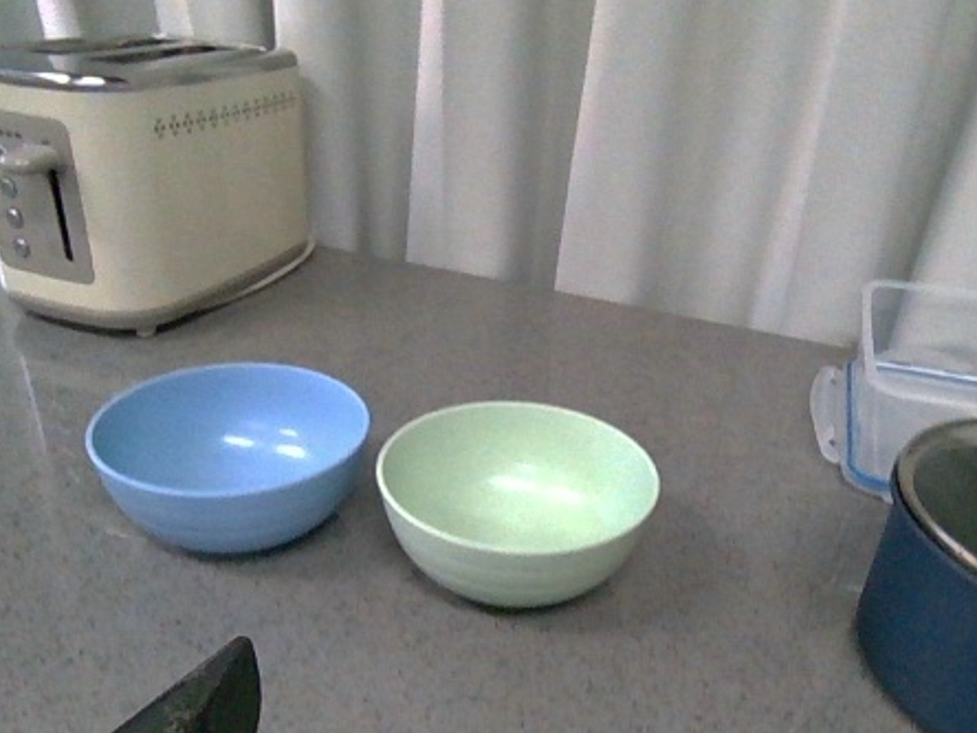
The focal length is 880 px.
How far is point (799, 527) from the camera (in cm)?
49.7
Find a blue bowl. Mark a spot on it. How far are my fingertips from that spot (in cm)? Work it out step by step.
Where the fingertips would meet: pixel (602, 662), depth ≈ 10.0 cm
Blue bowl: pixel (227, 456), depth ≈ 48.1 cm
Ahead = object depth − fingertip depth = 48.1 − 10.0 = 38.1 cm
Right of the fingertips ≈ -17.6 cm
Down from the fingertips ≈ -2.8 cm
Total distance = √(ahead² + right² + down²) = √(38.1² + (-17.6)² + (-2.8)²) = 42.1 cm
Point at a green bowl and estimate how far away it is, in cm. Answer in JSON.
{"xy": [520, 500], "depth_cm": 47.7}
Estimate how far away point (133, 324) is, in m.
0.637
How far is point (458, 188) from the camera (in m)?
0.787
